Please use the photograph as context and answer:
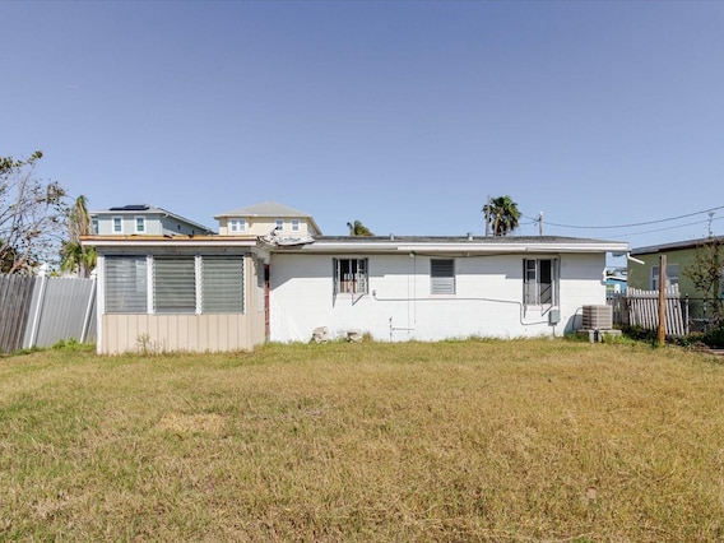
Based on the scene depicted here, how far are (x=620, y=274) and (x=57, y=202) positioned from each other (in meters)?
33.0

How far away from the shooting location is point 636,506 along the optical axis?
257 cm

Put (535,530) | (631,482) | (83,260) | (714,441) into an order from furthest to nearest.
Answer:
(83,260) → (714,441) → (631,482) → (535,530)

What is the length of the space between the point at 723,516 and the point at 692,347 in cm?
821

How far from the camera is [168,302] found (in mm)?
8119

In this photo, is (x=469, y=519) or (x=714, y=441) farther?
(x=714, y=441)

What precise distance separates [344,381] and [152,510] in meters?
3.41

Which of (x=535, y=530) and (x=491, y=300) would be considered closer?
(x=535, y=530)

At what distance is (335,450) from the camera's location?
3355 mm

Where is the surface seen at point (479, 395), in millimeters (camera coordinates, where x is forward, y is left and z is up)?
(4955, -1556, -1648)

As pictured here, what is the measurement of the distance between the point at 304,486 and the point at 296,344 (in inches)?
274

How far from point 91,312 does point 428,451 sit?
10.2 metres

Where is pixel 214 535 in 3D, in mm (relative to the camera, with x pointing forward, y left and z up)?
(2269, 903, -1621)

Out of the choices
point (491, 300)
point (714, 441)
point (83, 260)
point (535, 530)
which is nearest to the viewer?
point (535, 530)

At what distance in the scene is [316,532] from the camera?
2323 mm

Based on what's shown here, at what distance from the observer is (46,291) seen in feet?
27.8

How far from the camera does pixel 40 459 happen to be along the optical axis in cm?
324

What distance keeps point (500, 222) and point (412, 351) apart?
24.6m

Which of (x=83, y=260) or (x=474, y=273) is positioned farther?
(x=83, y=260)

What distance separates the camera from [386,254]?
10.3m

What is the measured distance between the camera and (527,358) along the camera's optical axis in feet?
25.0

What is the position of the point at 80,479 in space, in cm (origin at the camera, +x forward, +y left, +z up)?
(291, 222, -165)

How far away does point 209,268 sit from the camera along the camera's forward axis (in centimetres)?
813
